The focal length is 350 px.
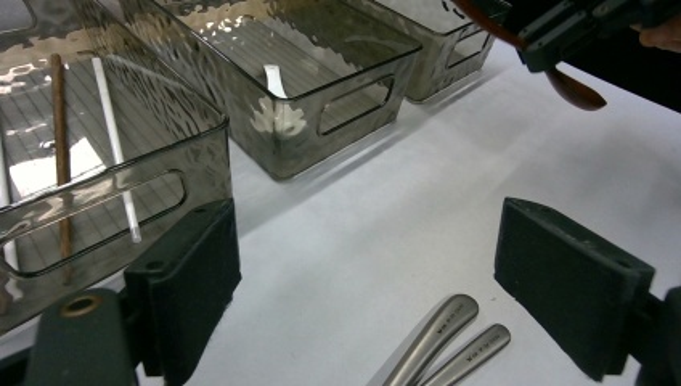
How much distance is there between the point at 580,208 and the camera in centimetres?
30.5

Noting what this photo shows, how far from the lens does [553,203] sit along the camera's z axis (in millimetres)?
304

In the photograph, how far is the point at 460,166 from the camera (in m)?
0.318

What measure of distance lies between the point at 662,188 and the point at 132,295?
0.452 meters

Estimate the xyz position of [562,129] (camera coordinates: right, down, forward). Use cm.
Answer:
(24.8, -7.1, 38.6)

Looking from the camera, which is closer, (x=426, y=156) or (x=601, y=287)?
(x=601, y=287)

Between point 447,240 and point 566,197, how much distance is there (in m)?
0.138

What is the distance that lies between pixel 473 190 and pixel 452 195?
2.2cm

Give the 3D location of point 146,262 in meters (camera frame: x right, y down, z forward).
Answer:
(-0.036, 0.013, 0.065)

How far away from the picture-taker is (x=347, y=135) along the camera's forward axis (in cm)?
29.5

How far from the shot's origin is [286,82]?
358 mm

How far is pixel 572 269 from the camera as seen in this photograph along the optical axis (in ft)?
0.231

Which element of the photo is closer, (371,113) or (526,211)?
(526,211)

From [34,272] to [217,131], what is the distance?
0.361 ft

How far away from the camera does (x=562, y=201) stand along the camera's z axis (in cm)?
30.8

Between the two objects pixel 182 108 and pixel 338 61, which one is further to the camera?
pixel 338 61

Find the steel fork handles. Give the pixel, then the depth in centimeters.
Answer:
[439, 332], 21.2 centimeters

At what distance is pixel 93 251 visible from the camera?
181mm
